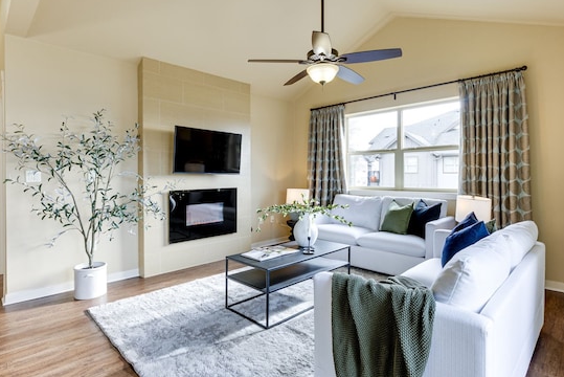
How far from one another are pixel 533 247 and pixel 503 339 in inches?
48.4

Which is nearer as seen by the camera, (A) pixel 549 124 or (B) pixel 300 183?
(A) pixel 549 124

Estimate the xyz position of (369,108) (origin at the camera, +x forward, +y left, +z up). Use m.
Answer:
(4.92, -1.37, 1.25)

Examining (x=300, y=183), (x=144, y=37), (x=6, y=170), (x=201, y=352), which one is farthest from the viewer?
(x=300, y=183)

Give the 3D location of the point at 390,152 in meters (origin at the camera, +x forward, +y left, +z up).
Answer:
(4.90, -1.69, 0.56)

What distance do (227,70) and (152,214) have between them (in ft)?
7.57

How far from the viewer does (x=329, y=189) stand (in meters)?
5.37

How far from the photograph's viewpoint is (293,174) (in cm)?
609

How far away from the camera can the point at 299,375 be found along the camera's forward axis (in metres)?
1.93

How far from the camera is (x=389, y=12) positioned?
450 cm

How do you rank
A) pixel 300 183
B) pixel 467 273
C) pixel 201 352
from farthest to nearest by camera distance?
pixel 300 183, pixel 201 352, pixel 467 273

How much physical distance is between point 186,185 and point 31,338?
230 cm

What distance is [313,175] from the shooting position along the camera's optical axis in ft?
18.3

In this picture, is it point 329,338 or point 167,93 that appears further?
point 167,93

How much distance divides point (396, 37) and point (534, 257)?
3.70 m

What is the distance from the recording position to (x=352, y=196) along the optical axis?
490 cm

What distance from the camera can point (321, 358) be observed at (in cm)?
165

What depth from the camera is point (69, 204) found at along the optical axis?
3.31 m

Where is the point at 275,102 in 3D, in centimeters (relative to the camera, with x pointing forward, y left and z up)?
(580, 12, 159)

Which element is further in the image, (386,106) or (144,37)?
(386,106)

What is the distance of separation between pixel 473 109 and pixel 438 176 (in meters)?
0.97

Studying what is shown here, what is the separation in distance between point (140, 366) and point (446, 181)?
416cm

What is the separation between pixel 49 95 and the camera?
10.7ft
